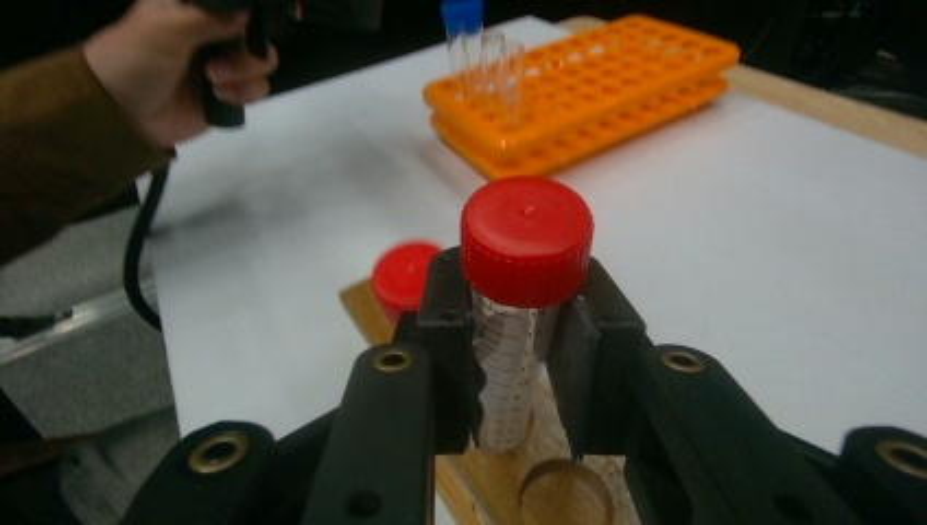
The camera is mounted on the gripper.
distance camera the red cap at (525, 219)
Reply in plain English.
About 0.079 m.
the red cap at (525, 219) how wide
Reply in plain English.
I'd estimate 0.020 m.
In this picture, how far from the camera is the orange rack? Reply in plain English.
About 0.373 m.
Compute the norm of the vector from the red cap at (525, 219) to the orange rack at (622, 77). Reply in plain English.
roughly 0.345 m
